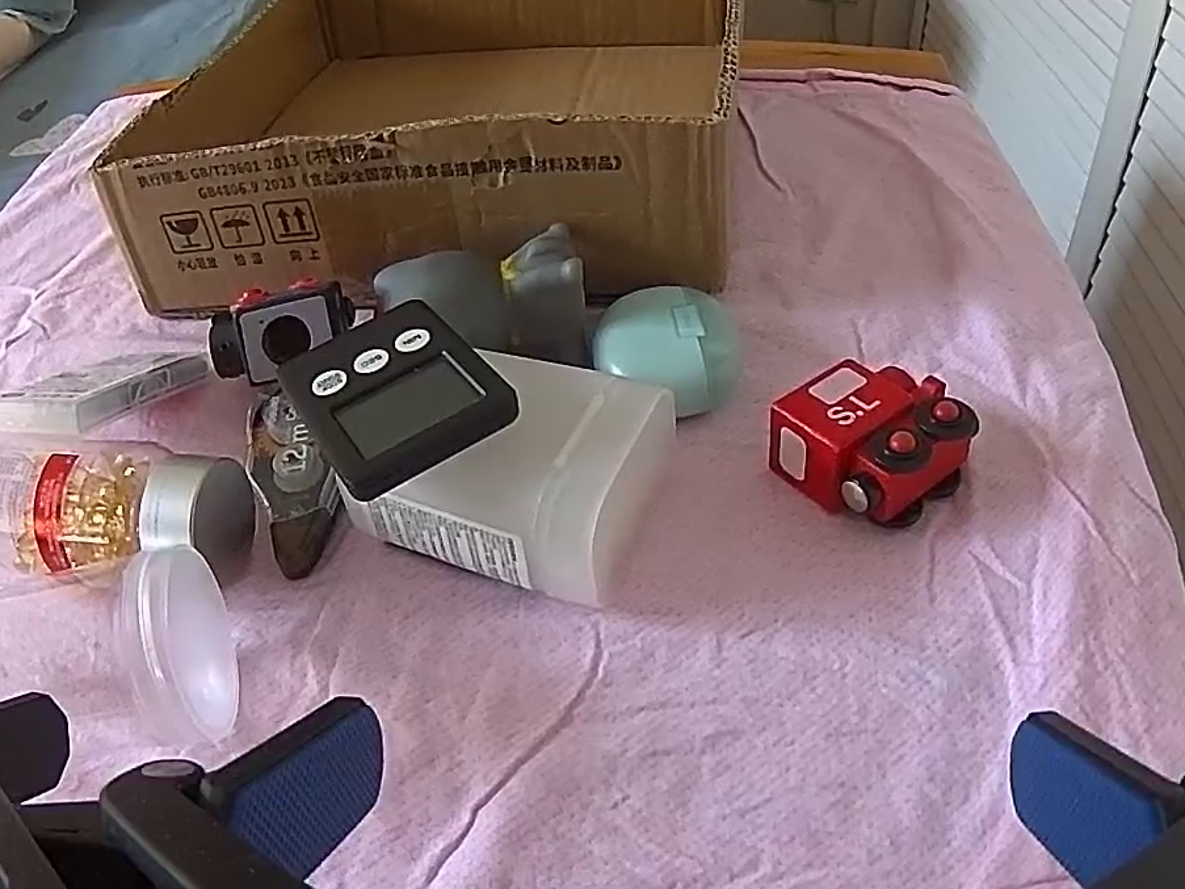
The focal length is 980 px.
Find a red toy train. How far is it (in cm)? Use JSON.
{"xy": [872, 441], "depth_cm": 28.6}
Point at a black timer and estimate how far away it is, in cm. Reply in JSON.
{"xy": [399, 402], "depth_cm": 26.1}
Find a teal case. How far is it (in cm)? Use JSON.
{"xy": [668, 349], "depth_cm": 32.4}
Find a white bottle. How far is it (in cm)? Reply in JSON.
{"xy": [537, 481], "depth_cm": 25.7}
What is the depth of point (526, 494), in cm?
25.6
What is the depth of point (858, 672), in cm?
26.3
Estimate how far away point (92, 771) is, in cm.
23.5
